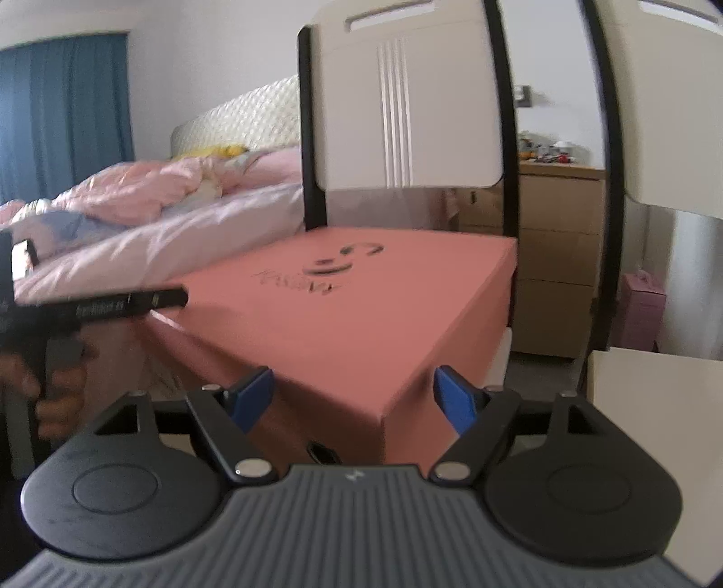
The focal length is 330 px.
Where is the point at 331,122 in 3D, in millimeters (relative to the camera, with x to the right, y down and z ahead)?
(-30, -270, 491)

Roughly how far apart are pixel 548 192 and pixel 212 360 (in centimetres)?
84.7

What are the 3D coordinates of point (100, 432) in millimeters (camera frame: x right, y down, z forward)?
(-62, 35, 61)

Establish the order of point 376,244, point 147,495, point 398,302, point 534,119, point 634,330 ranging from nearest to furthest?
point 147,495 → point 398,302 → point 376,244 → point 634,330 → point 534,119

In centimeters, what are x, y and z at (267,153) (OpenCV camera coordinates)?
(-32.3, -54.1, 121.3)

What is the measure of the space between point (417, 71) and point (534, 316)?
0.751 meters

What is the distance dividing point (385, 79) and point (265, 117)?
4.202 ft

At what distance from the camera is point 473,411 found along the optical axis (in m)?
0.092

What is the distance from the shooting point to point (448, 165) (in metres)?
0.416

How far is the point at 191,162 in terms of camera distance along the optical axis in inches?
40.26

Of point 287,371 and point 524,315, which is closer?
point 287,371

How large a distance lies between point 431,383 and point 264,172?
3.654 feet

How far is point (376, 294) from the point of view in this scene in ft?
0.761

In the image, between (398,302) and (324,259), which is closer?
(398,302)

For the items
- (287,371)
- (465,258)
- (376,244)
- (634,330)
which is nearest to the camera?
(287,371)

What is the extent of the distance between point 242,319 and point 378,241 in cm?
20.8

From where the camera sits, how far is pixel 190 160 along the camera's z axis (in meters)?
1.046

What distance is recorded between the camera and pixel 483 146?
1.247 feet

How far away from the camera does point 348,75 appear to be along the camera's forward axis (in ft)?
1.474

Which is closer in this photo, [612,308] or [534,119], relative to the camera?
[612,308]

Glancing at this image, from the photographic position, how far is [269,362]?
0.155 meters

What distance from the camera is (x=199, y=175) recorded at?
97.9cm

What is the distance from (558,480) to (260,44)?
2042 millimetres
